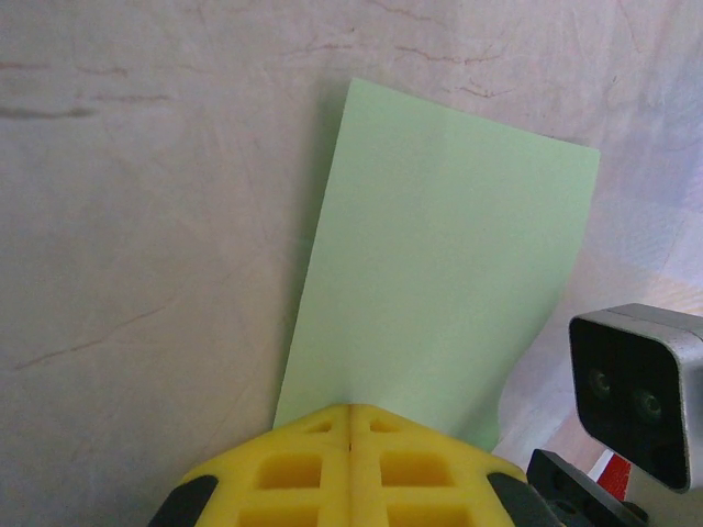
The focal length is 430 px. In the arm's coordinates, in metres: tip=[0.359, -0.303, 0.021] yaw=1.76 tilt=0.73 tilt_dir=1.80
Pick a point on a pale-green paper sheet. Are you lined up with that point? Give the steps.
Pale-green paper sheet: pixel (455, 213)
Spot straight below the gripper: (343, 423)
Gap right in the image ≈ 0.028 m
Gap up in the image ≈ 0.042 m
Image right, in the arm's axes = (cos(yaw), sin(yaw)) = (cos(1.76), sin(1.76)) = (-0.188, 0.982)
Image up, in the arm's axes = (-sin(yaw), cos(yaw)) = (-0.982, -0.188)
Move = gap right · image right + gap up · image up = 0.028 · (-0.188, 0.982) + 0.042 · (-0.982, -0.188) = (-0.047, 0.020) m
Goal = tip + move = (0.359, -0.303) + (-0.047, 0.020) = (0.312, -0.283) m
Distance to move = √((-0.047)² + 0.020²) = 0.051 m
Lined up (within 0.02 m)? 0.051 ≥ 0.02, so no
